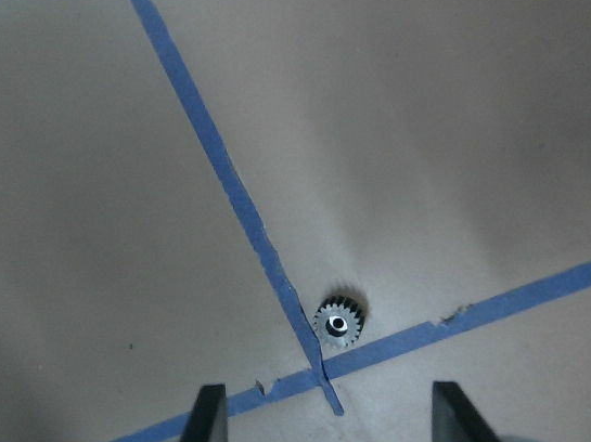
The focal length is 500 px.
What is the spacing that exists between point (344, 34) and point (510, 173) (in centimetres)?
8.9

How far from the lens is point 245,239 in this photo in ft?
0.784

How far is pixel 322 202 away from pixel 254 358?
86mm

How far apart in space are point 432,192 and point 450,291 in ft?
0.145

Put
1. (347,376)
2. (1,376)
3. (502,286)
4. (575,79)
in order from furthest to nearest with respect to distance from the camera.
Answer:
(1,376)
(347,376)
(502,286)
(575,79)

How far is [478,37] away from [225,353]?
18.3 cm

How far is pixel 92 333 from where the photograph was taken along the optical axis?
0.272 metres

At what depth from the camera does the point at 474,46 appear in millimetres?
199

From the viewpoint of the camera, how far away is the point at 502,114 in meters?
0.201

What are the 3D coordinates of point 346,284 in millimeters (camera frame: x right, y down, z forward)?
(23, 29, 230)

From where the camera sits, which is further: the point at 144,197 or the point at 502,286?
the point at 144,197

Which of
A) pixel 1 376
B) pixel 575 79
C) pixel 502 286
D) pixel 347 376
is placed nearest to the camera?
pixel 575 79

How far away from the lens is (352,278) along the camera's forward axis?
22.9cm

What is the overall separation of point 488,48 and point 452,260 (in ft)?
0.284

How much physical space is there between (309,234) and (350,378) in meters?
0.072

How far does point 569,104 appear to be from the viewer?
7.65 inches

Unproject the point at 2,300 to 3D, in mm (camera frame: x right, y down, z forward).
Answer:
(-167, 45, 284)

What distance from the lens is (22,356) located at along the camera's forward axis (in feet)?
0.945

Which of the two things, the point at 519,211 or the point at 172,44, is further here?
the point at 172,44

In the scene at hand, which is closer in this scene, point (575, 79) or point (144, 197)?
point (575, 79)

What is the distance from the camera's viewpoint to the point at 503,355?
0.218 m

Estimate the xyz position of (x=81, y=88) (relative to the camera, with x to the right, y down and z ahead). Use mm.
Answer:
(-105, -65, 247)

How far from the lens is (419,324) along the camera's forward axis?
0.225 metres
